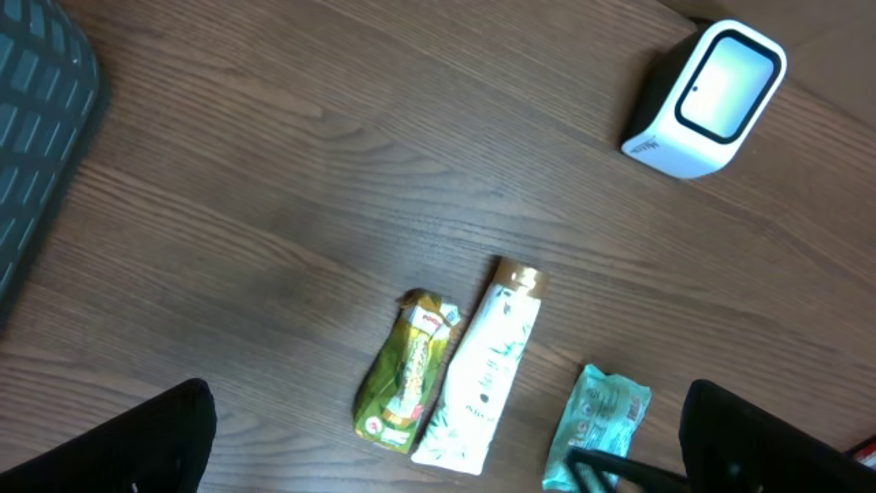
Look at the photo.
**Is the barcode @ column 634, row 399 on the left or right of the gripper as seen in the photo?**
To bring the tool in line with the barcode @ column 634, row 399, nudge it right.

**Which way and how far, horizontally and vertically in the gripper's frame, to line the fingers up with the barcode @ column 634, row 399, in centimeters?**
The sideways and vertical offset from the gripper's axis to the barcode @ column 634, row 399 is 19.8 cm right and 26.5 cm down.

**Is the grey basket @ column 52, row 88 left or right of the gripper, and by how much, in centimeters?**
The lateral shift required before the jaws line up with the grey basket @ column 52, row 88 is 26.1 cm left.

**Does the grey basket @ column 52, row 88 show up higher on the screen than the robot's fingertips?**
Yes.

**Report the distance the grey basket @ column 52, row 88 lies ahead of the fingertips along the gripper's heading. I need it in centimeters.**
Depth-wise, along the approach, the grey basket @ column 52, row 88 lies in front of the fingers by 24.2 cm.

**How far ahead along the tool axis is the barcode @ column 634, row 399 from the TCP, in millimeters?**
To be level with the barcode @ column 634, row 399, the gripper must still advance 267 mm.

